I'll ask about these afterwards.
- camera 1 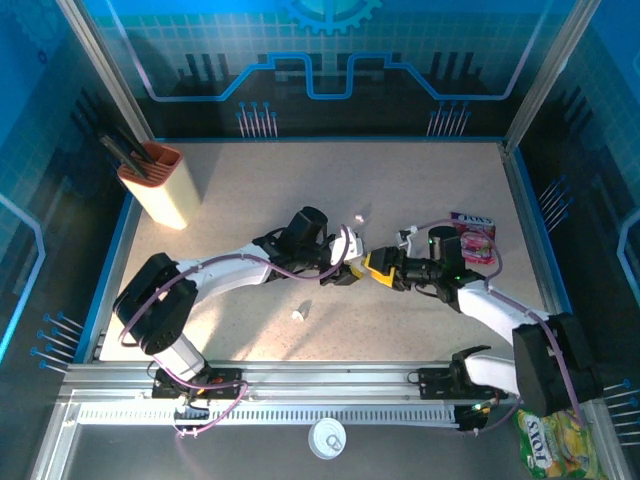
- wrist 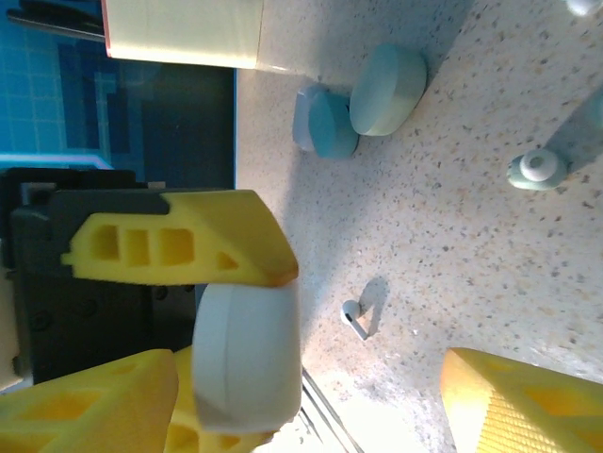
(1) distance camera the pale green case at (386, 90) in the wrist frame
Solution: around 215 millimetres
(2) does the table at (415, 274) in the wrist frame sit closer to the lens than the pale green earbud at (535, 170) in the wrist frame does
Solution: no
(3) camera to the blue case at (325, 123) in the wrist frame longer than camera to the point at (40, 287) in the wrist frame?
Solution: yes
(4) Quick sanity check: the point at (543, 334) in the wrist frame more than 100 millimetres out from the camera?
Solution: yes
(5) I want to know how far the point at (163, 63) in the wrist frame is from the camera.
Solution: around 693 millimetres
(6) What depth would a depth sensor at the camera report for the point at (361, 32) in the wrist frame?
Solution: around 283 millimetres
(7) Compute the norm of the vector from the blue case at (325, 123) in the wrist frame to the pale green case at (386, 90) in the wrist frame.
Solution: around 83 millimetres
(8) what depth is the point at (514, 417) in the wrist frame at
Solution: around 62 millimetres
